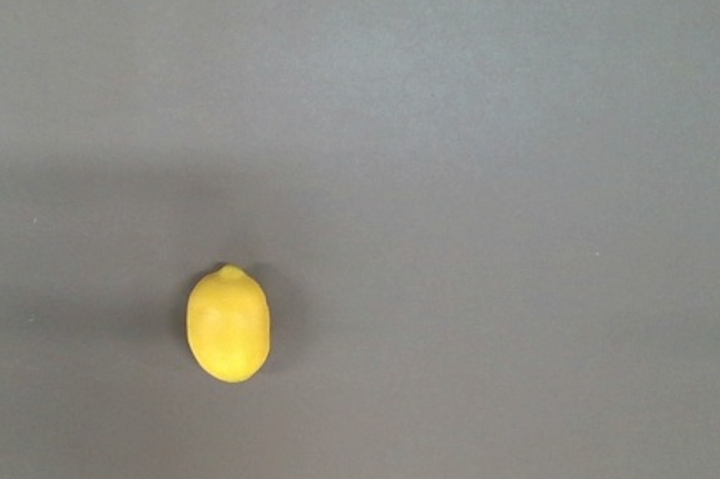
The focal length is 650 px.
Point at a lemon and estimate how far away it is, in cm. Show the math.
Position in the image: (230, 336)
Edges: (227, 265), (227, 381)
Span in pixels = 381 - 265 = 116 px
True span ~ 8.7 cm
Distance = focal length * true span / span in pixels = 650 * 8.7 / 116 = 48.7 cm
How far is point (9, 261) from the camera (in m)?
0.513
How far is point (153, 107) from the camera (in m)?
0.475
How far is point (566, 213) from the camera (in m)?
0.496
